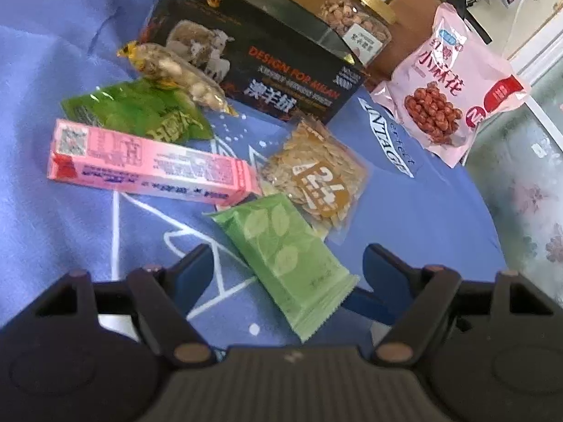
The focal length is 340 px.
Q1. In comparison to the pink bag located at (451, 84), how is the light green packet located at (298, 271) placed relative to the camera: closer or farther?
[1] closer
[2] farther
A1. 1

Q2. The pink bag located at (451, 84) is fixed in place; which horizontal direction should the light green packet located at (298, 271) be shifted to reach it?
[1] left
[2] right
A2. 2

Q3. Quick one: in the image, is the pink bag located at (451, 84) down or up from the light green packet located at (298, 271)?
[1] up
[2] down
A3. 1

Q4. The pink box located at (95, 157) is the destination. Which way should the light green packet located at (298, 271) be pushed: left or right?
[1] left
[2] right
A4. 1

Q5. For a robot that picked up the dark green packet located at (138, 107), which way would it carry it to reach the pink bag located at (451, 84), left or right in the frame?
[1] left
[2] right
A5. 2

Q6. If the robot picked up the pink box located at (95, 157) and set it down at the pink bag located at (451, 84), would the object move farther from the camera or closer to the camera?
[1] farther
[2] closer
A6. 1

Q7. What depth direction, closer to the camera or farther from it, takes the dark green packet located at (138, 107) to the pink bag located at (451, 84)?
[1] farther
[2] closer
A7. 1

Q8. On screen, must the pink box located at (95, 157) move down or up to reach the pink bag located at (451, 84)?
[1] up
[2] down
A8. 1

